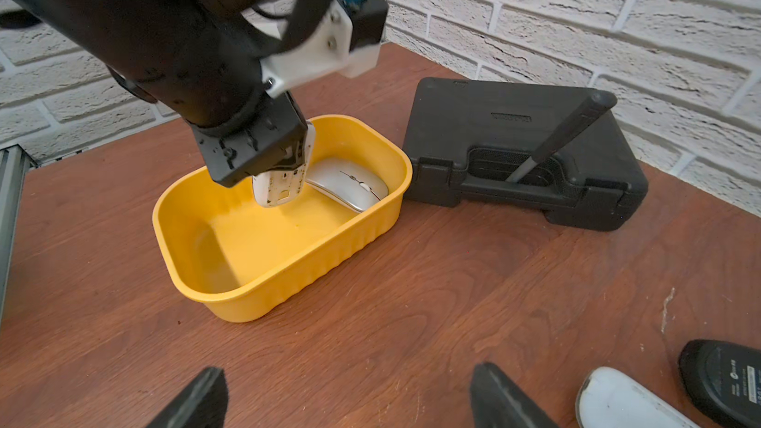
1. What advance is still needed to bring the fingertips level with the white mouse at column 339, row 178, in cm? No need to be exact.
Looks like 28 centimetres.
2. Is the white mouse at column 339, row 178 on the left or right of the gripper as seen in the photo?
Hmm, left.
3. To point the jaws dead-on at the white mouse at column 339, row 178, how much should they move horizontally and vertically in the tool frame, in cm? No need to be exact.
It's 2 centimetres left and 5 centimetres down.
